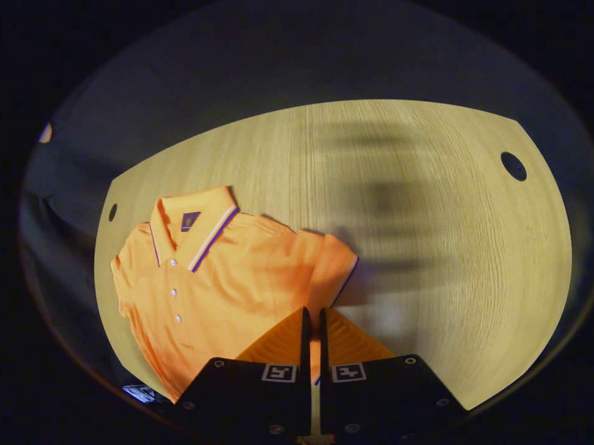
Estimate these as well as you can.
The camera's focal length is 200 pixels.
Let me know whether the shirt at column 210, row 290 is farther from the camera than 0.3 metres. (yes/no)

no

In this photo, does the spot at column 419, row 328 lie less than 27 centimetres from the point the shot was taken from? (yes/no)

yes

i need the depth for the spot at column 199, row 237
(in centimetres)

22.4 centimetres

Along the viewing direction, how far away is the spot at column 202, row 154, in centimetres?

29.1 centimetres

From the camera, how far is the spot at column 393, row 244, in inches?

6.9 inches

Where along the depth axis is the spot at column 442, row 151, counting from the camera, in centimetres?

18.5 centimetres

